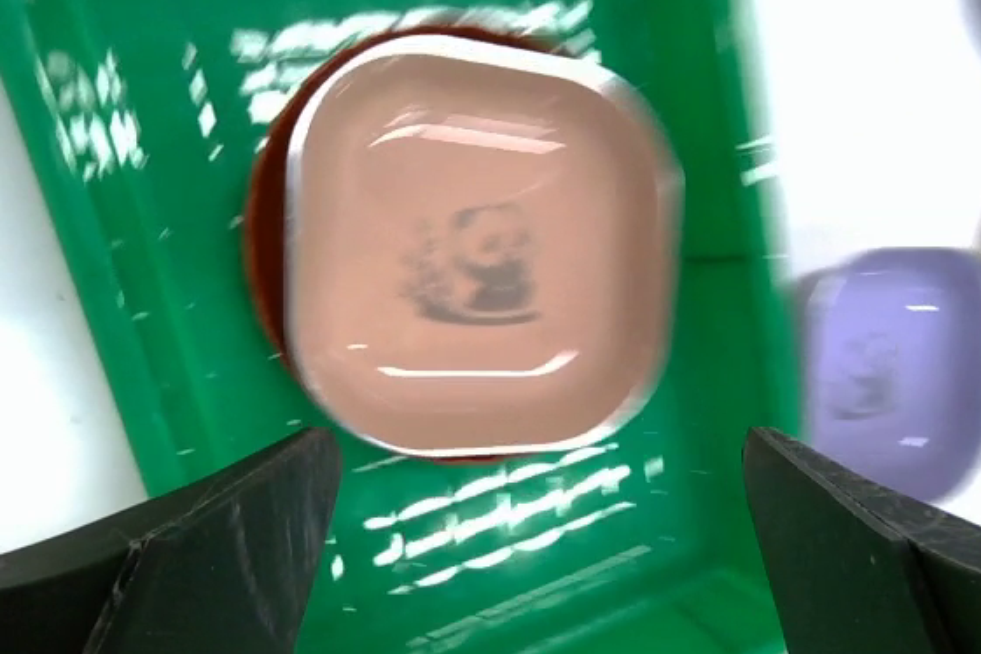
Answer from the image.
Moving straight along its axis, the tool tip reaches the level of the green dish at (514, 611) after 3 cm.
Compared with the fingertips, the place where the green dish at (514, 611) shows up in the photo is lower.
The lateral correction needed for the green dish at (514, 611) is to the left.
